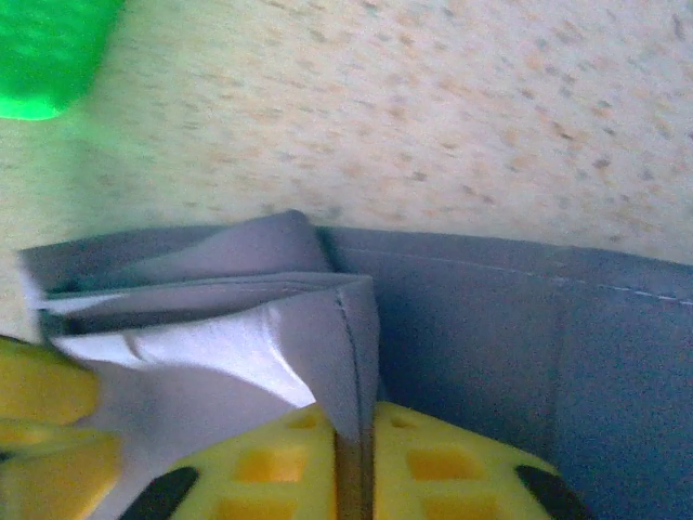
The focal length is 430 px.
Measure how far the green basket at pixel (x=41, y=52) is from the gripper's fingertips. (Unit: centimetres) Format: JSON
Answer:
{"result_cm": 19.9}
